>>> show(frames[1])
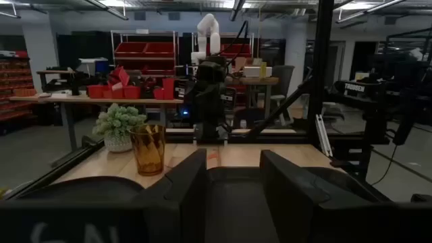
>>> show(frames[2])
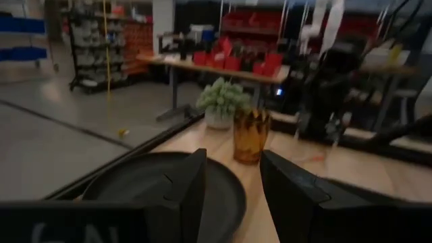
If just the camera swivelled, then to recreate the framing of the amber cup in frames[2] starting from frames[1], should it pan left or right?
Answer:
left
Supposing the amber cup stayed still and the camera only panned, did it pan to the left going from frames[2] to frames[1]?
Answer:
no
